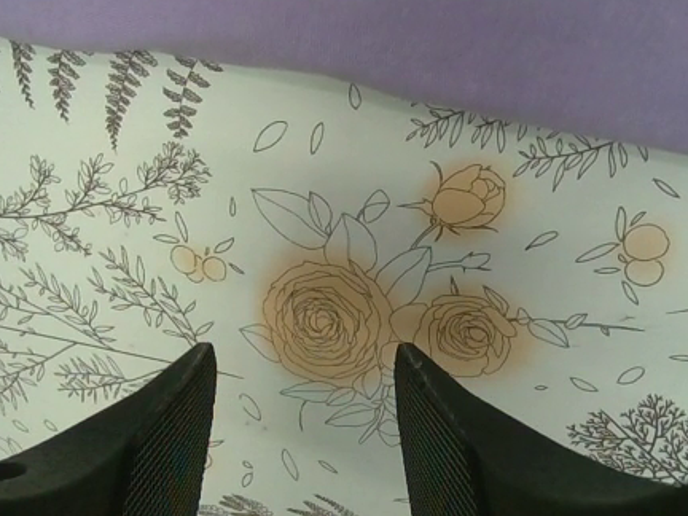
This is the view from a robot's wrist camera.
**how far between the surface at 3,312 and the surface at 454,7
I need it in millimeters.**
185

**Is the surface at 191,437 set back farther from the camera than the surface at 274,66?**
No.

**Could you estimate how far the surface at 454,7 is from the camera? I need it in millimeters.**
144

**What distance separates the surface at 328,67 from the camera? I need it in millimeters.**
153

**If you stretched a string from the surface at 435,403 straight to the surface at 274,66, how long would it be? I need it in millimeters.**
97

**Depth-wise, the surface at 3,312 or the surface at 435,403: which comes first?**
surface at 435,403

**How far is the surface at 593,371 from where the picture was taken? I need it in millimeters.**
173

